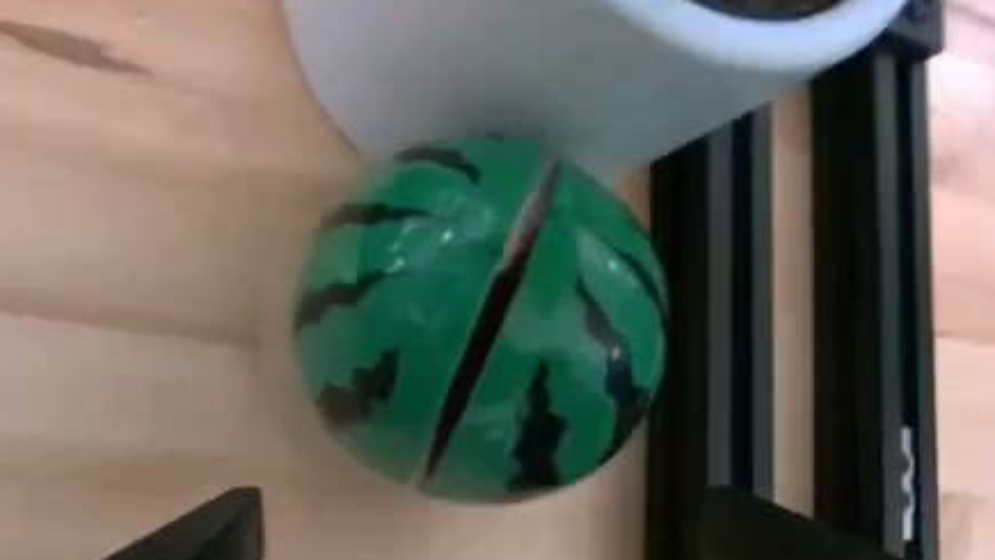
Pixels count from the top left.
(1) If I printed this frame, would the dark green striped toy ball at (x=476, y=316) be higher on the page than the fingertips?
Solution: Yes.
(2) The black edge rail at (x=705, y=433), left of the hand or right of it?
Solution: Right, that's it.
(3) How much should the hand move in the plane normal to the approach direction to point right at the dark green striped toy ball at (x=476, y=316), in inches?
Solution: It's 0.1 inches left and 1.1 inches up in the gripper's frame.
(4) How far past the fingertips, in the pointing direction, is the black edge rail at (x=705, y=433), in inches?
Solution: Estimated 2.0 inches.
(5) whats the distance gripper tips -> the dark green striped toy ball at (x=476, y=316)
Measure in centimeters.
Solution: Distance is 3.0 centimeters.
